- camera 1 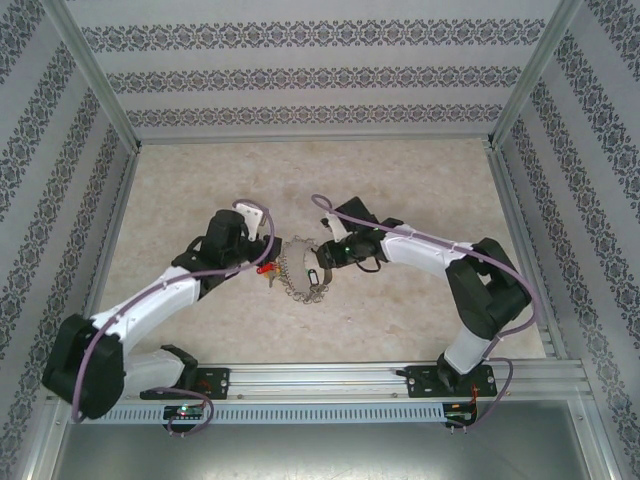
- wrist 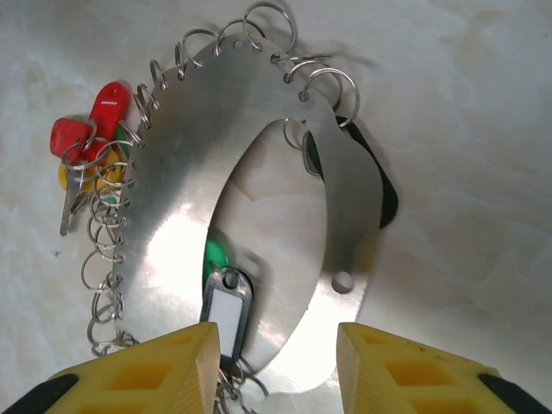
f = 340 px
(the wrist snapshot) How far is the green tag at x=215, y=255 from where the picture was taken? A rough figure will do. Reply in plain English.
Looks like 0.15 metres.
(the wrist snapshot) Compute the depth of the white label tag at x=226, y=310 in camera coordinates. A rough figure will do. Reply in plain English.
Approximately 0.15 metres.
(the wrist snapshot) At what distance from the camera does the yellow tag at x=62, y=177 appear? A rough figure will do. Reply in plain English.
Depth: 0.19 metres.
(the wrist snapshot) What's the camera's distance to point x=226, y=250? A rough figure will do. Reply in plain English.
The depth is 0.16 metres.
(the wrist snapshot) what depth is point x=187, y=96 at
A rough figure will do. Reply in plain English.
About 0.15 metres.
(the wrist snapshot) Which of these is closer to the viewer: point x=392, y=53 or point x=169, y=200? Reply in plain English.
point x=392, y=53
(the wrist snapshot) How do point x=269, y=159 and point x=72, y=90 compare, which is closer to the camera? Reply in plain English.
Looks like point x=269, y=159.
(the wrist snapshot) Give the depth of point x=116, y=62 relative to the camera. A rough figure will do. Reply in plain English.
Around 0.18 metres.
